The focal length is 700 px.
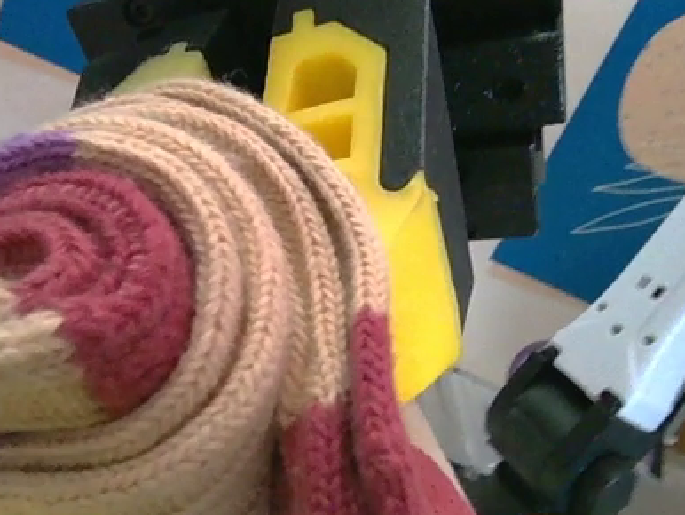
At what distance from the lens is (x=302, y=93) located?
0.357ft

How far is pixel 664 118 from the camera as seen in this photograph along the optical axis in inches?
25.48

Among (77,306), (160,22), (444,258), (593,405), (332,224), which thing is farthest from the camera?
(593,405)

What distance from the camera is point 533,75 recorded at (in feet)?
0.45

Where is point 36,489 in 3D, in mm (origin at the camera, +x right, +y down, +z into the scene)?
(-27, 21, 59)

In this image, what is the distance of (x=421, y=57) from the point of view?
0.336 feet

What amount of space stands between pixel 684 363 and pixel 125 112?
1.293 feet

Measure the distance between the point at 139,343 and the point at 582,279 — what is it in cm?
72.9

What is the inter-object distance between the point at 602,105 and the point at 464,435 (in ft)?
1.05

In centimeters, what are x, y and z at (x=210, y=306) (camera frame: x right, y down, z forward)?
(-1.1, 0.4, 5.9)

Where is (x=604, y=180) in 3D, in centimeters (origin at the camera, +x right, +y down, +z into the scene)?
(24.5, -7.1, 68.3)

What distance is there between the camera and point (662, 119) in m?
0.65

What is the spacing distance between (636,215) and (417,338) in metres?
0.65

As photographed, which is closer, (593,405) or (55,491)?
(55,491)

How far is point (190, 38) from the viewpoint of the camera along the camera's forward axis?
0.419 ft

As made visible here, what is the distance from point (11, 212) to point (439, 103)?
0.227 ft

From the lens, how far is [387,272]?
0.07 meters

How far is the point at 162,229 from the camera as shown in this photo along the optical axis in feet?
0.19

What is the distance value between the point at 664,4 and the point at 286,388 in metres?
0.65

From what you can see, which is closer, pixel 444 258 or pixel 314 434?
pixel 314 434

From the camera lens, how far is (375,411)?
0.199ft

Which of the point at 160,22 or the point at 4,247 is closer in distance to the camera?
the point at 4,247

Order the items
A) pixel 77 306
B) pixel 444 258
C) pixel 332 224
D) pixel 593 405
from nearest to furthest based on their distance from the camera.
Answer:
1. pixel 77 306
2. pixel 332 224
3. pixel 444 258
4. pixel 593 405
